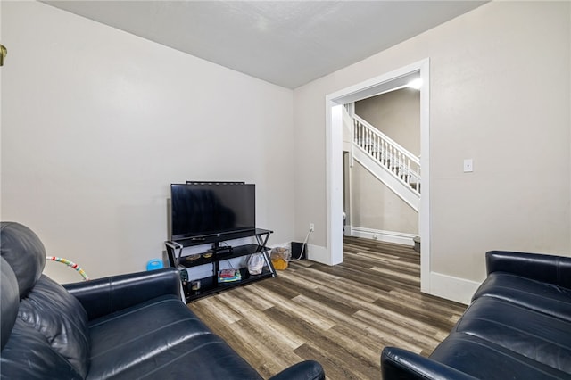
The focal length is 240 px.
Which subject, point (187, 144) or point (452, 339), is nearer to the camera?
point (452, 339)

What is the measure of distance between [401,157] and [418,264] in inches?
102

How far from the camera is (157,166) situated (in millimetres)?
2588

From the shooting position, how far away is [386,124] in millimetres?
6145

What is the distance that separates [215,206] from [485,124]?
277 centimetres

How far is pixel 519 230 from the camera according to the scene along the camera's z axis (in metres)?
1.98

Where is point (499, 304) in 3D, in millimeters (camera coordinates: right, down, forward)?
(1128, 605, 1253)

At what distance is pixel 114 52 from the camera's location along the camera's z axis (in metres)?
2.34

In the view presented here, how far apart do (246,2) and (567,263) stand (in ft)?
9.66

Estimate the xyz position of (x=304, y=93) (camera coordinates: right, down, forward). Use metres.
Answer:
(0.30, -1.52, 3.74)

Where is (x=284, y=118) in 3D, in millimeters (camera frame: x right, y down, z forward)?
(-21, -1146, 3785)

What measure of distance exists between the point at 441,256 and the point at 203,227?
98.3 inches

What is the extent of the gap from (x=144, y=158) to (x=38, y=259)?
1578 mm

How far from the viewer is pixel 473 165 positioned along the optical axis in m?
2.20

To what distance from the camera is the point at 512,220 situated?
201 centimetres

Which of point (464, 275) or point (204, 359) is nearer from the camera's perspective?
point (204, 359)

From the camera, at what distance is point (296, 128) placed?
12.8 feet

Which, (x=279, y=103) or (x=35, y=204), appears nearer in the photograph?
(x=35, y=204)

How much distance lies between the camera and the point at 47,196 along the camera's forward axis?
2.02 m

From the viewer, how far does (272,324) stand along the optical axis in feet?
6.31

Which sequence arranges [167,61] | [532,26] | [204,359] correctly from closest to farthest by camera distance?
[204,359] → [532,26] → [167,61]

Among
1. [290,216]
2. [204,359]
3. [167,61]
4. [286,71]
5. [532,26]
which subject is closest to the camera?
[204,359]

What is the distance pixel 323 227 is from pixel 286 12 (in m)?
2.60
